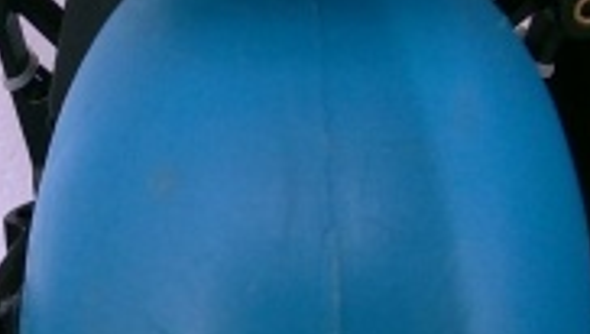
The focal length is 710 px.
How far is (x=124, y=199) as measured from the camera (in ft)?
0.233

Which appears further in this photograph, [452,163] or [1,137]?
[1,137]

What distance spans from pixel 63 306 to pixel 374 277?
1.25 inches

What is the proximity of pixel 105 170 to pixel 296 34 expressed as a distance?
25 millimetres

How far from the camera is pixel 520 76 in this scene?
8.5cm

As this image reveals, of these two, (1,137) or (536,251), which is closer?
(536,251)

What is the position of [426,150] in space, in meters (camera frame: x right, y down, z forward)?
(0.013, -0.001, 0.075)

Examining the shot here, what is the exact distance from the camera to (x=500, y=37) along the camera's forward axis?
0.286 feet

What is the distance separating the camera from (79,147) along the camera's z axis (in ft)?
0.252

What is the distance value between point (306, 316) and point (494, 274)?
20mm

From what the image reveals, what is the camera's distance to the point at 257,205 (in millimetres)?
70

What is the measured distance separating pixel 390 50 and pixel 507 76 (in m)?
0.014

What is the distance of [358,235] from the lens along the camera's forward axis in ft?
0.230

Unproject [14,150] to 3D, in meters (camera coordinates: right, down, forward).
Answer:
(-0.106, -0.006, 0.256)

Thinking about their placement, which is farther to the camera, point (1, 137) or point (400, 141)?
point (1, 137)

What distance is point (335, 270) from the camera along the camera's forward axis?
2.70 inches

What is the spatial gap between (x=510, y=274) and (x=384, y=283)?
1.4 centimetres

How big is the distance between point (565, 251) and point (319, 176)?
29mm

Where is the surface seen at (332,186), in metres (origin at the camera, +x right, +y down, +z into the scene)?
(0.003, 0.002, 0.071)

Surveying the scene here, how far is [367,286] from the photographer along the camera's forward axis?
0.069 metres

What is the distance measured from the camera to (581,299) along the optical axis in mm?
79
